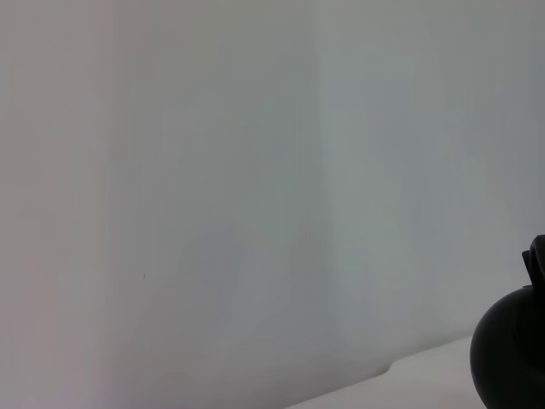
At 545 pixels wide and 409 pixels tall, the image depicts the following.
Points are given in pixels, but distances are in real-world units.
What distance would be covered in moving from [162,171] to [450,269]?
434 mm

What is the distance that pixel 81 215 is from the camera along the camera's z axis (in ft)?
1.524

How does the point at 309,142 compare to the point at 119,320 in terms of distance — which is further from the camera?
the point at 309,142

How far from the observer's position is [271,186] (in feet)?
1.869

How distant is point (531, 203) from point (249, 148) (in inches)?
19.98

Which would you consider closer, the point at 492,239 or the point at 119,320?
the point at 119,320

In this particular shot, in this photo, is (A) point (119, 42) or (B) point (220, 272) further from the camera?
(B) point (220, 272)

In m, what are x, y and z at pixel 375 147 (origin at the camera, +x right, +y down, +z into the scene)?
(0.127, -0.071, 0.651)

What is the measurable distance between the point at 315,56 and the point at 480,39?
29.7 centimetres

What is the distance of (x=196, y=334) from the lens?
1.712 feet

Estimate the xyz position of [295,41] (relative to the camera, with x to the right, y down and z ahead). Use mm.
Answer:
(25, -182, 587)

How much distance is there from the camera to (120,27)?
484 millimetres

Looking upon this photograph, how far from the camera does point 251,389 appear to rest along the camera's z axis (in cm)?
55.5

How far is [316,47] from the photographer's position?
0.603 metres

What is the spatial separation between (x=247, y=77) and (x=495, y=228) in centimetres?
45.3

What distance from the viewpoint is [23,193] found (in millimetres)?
441

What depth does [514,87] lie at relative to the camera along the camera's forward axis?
799 mm
